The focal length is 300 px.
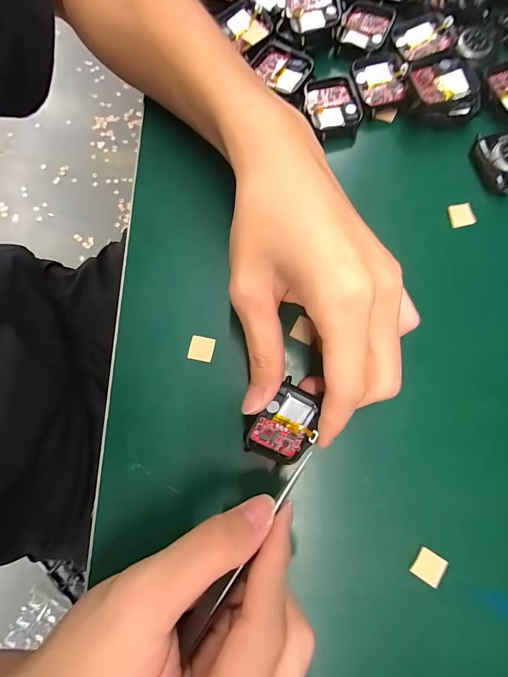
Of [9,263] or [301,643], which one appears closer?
[301,643]

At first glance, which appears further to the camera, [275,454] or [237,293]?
[275,454]

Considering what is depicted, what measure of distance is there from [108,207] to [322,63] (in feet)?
3.329

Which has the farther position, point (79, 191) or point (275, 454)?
point (79, 191)

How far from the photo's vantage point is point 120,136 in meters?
1.110

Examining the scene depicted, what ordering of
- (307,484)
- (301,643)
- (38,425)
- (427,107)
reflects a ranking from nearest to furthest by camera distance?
(301,643)
(427,107)
(307,484)
(38,425)

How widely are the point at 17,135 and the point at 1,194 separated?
0.241 metres

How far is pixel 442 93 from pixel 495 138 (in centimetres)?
4.8

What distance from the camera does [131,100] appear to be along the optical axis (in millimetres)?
1151

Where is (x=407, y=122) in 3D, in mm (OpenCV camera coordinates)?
(111, -157, 218)

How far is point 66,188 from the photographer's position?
1.068m

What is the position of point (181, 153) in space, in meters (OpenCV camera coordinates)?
(-0.052, -0.132, 0.216)

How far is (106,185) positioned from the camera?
1065 mm

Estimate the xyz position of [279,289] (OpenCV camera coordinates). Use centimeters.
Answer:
(1.3, -2.4, 15.0)

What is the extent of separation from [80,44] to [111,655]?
170.5cm

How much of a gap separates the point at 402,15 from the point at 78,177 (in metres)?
1.166

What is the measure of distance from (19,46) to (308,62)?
0.200 m

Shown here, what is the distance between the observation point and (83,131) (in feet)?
3.653

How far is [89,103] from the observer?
1119 millimetres

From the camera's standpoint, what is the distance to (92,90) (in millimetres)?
1134

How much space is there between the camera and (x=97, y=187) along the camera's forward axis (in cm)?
106.5

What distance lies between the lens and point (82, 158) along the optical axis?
1.109 metres

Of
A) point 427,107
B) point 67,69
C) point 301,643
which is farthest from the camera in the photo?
point 67,69
